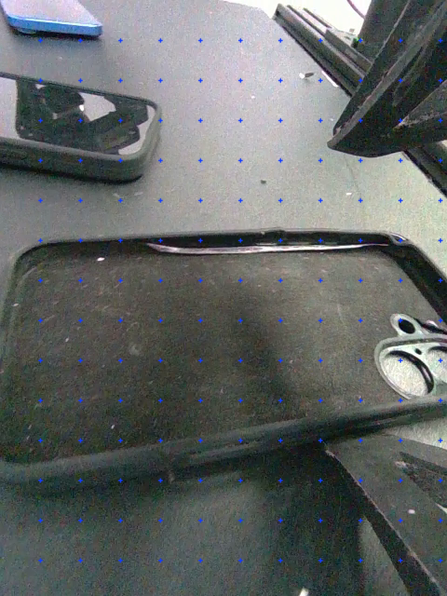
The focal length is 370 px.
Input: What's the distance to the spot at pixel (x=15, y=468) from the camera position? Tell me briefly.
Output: About 8.0 cm.
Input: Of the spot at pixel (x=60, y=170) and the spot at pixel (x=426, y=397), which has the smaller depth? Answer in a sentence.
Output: That's the spot at pixel (x=426, y=397).
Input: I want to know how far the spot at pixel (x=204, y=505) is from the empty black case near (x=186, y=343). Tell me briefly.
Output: roughly 4.4 cm
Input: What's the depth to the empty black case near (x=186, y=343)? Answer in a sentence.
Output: The depth is 11.1 cm.
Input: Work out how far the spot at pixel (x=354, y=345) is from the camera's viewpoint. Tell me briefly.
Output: About 12.0 cm.
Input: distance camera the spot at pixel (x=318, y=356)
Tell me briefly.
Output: Roughly 11.5 cm from the viewpoint.
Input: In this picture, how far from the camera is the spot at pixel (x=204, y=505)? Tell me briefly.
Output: Around 8.2 cm.
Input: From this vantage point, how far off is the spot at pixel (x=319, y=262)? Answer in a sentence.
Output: It's roughly 14.8 cm from the lens.
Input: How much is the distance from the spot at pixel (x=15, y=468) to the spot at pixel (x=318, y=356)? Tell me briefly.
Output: Straight line: 8.6 cm.
